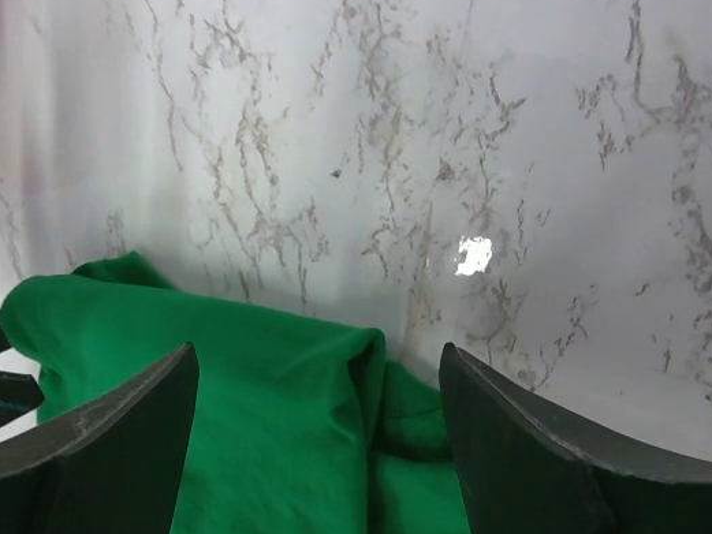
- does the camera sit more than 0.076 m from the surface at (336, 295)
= Yes
